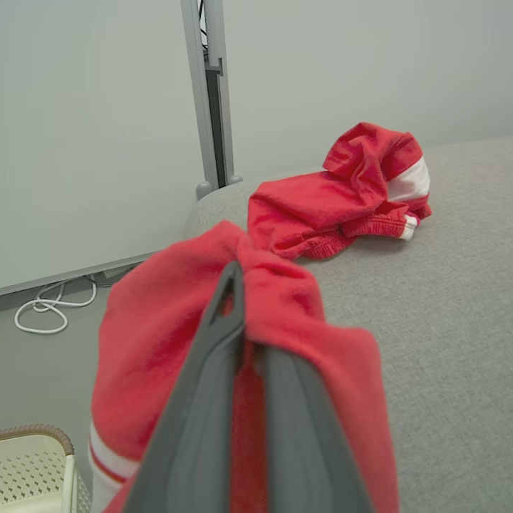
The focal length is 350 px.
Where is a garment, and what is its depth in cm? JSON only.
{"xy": [363, 198], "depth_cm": 32.8}
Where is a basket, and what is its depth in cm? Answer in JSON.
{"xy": [2, 471], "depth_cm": 45.5}
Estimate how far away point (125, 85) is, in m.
0.669
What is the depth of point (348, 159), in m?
0.385
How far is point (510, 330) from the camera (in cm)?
26.7
